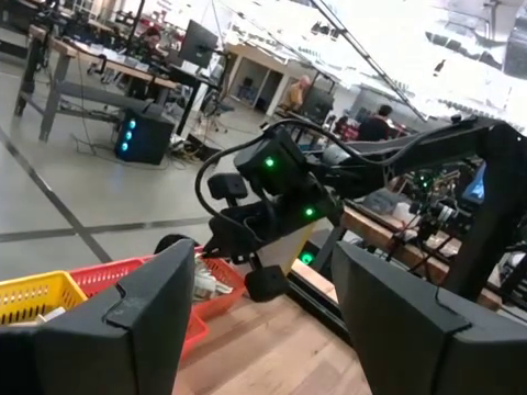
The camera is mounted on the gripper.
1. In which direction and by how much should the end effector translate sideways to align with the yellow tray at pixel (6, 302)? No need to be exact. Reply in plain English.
The side-to-side move that centers the gripper on the yellow tray at pixel (6, 302) is 246mm to the left.
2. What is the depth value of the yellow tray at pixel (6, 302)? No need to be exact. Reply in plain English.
Looking through the camera, the yellow tray at pixel (6, 302) is about 366mm away.
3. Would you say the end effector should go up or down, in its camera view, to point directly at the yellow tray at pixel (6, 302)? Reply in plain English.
To point right at the yellow tray at pixel (6, 302), the image-frame shift for the gripper is down.
